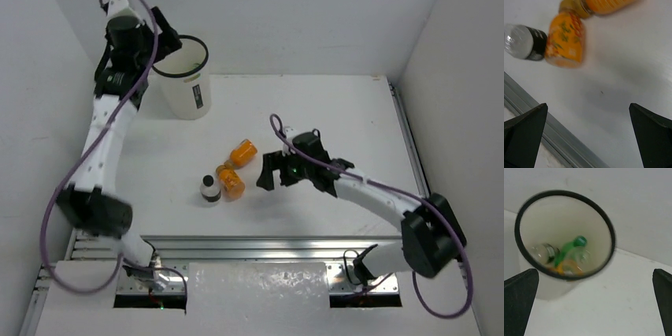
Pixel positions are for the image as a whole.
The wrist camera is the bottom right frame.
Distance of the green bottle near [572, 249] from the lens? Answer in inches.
Depth: 18.5in.
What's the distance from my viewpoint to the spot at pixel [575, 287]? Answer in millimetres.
The depth is 587mm.
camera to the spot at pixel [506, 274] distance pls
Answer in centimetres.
Somewhere near 53.8cm.
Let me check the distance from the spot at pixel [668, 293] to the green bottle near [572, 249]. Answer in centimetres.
My estimate is 37.0cm.
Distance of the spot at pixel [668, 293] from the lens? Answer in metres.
Roughly 0.111m from the viewpoint.
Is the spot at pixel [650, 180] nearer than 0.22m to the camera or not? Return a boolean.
False
